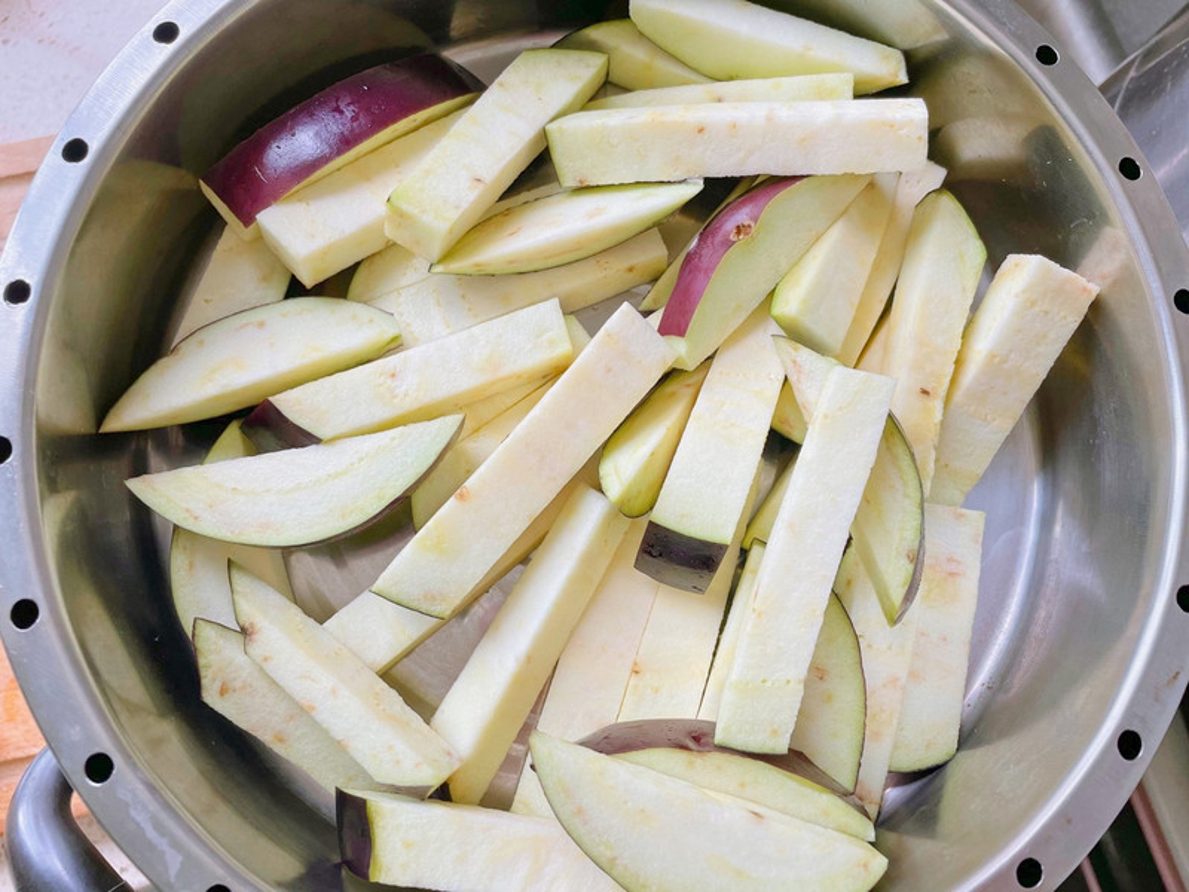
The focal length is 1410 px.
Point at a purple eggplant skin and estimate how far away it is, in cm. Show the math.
Pixel: (333, 128)
Opposite edges: (211, 191), (458, 66)
Span in pixels = sqrt((458 - 211)^2 + (191 - 66)^2) = 277 px
True span: about 7.2 cm
Distance = focal length * true span / span in pixels = 1410 * 7.2 / 277 = 36.6 cm
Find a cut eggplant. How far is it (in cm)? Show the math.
Pixel: (801, 564)
Opposite edges: (742, 748), (864, 373)
Span in pixels = sqrt((864 - 742)^2 + (748 - 373)^2) = 394 px
True span: about 9.3 cm
Distance = focal length * true span / span in pixels = 1410 * 9.3 / 394 = 33.3 cm
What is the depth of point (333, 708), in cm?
33.1
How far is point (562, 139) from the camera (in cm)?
35.9
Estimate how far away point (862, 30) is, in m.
0.38
